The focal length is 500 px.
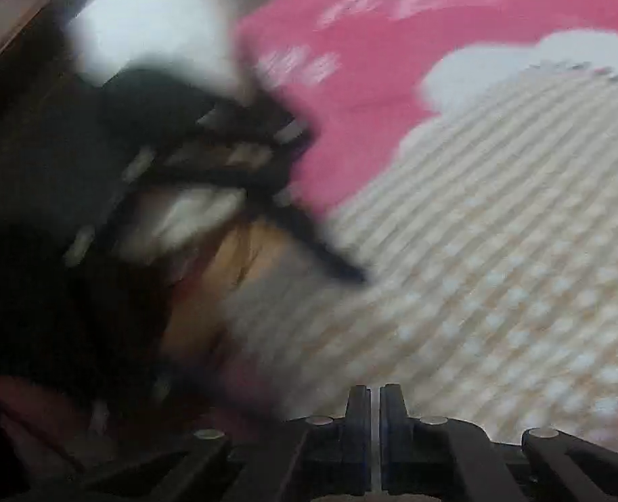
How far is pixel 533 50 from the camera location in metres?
0.359

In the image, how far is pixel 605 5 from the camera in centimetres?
34.9

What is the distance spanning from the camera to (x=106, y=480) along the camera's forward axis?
0.230 feet

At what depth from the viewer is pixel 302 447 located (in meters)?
0.084

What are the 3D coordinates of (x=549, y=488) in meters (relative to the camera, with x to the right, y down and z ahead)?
(0.036, 0.037, 0.065)

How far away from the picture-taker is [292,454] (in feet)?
0.260

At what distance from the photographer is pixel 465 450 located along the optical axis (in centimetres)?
7.9

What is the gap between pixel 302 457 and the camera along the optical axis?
0.272 feet

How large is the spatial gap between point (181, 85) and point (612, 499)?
178 mm

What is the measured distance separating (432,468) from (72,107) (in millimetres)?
166

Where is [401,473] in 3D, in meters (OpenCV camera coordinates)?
(0.016, 0.041, 0.087)

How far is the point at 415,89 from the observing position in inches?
15.38

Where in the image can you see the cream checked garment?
[614, 246]

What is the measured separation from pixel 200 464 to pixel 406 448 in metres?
0.040
